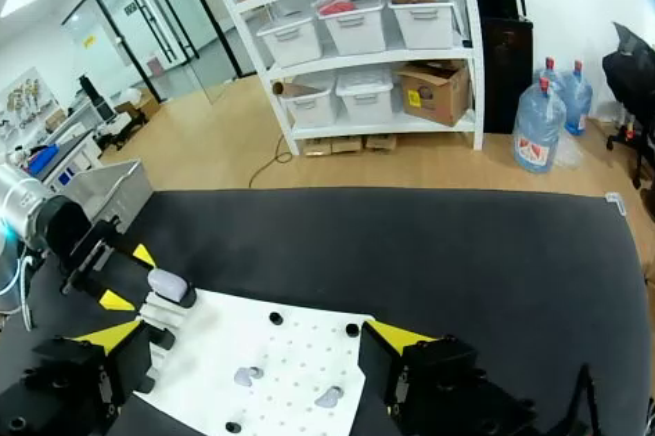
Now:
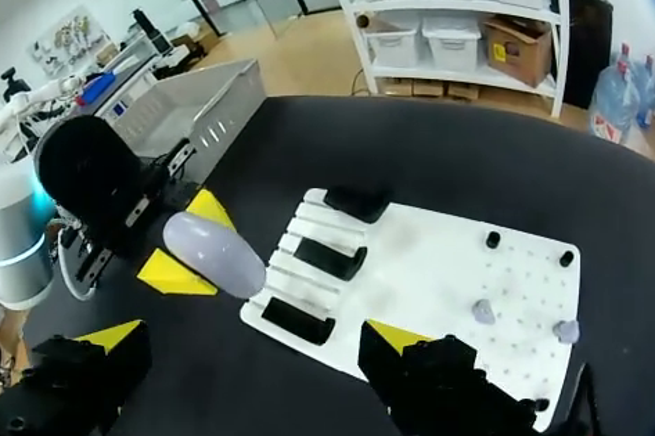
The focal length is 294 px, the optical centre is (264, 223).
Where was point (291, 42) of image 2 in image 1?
[224, 107]
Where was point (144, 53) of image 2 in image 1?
[90, 120]
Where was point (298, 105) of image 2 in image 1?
[172, 201]
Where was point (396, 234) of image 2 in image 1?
[207, 314]
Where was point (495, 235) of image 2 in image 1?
[277, 314]
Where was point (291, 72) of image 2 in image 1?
[221, 139]
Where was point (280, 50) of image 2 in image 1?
[214, 116]
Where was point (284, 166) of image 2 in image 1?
hidden
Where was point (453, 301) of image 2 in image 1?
[240, 366]
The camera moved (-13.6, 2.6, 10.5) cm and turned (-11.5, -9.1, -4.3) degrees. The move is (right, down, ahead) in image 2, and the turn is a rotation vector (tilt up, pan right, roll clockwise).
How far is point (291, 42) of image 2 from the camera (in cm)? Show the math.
In image 1: (224, 107)
Lens distortion: too large to triangulate
Depth by eye: about 248.7 cm
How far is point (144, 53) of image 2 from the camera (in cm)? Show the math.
In image 1: (90, 120)
Lens distortion: too large to triangulate
Depth by eye: about 333.7 cm
